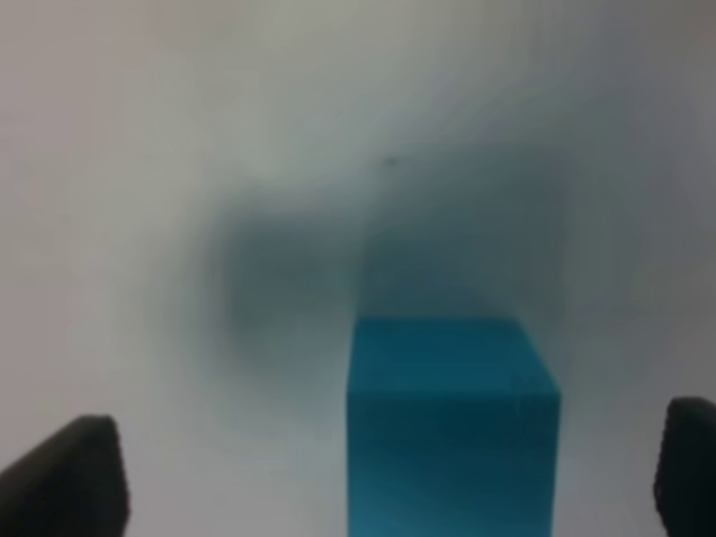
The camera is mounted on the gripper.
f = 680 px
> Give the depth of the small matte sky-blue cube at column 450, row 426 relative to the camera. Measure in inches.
~5.0 inches
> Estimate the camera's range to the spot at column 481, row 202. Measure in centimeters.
~16.1 centimeters
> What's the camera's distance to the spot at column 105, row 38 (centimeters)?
~15.3 centimeters
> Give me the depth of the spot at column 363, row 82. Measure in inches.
~6.1 inches
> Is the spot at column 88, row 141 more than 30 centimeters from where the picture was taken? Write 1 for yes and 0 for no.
0
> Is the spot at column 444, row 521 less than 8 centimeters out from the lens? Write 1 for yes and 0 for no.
0
